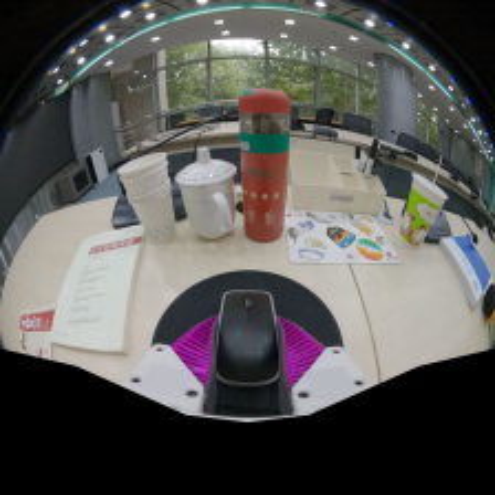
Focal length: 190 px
What's the red bottle at x=264, y=113's width? A rough figure will do.

Something like 57 mm.

